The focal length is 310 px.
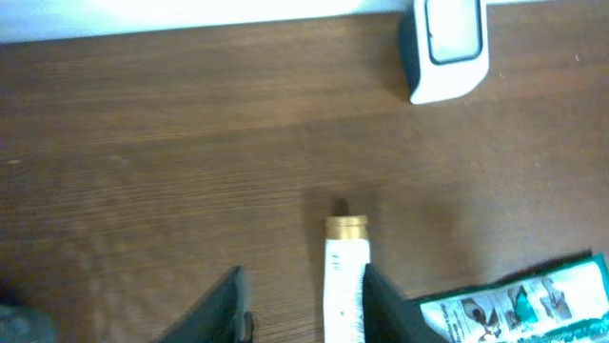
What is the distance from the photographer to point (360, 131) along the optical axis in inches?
16.34

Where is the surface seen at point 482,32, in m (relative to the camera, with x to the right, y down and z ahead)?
(0.214, -0.168, 0.369)

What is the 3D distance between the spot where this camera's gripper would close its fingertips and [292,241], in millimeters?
295

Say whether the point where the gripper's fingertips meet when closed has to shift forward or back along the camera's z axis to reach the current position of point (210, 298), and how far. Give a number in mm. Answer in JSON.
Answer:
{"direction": "back", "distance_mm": 22}

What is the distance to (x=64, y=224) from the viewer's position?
36.4 centimetres

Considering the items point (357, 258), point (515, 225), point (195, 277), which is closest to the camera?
point (357, 258)

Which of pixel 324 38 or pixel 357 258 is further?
pixel 324 38

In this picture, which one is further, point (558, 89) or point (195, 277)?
point (558, 89)

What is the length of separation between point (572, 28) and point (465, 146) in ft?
0.887

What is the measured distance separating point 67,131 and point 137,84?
0.103 m

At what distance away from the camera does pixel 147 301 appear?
0.359m

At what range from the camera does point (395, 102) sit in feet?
1.399

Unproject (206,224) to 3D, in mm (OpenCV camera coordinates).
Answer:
(-122, 64, 379)

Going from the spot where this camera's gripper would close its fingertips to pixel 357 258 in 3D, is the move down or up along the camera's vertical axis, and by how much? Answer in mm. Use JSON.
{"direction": "down", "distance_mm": 63}

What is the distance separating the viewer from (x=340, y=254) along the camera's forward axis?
0.348 metres

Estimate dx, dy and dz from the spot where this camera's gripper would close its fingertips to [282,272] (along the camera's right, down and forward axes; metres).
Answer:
(-0.028, 0.089, 0.282)

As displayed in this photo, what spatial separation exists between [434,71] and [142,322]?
0.453 m

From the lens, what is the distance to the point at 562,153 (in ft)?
1.434

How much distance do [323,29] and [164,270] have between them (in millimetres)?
378

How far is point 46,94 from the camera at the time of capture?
0.386m

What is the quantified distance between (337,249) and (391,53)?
0.929 feet

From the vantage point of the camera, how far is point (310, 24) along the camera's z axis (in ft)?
1.424

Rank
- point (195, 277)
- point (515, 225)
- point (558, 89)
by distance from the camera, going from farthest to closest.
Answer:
1. point (558, 89)
2. point (515, 225)
3. point (195, 277)

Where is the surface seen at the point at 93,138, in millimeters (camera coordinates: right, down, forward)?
(-265, -42, 383)

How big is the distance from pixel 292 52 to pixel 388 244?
0.286 m

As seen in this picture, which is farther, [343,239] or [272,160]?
[272,160]

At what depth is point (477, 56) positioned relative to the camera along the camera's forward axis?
14.74 inches
